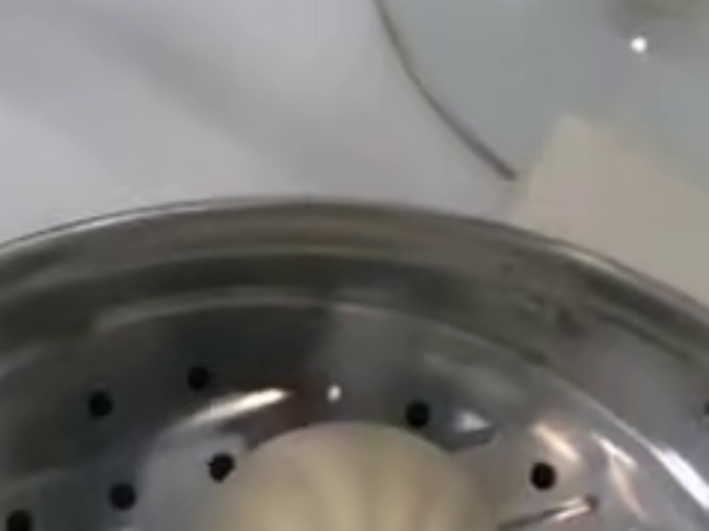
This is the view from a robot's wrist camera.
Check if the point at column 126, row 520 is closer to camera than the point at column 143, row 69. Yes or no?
Yes
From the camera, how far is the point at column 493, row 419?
About 26.9 centimetres
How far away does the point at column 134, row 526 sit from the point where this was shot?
About 25.5 centimetres
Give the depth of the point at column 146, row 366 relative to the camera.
About 25.8 centimetres
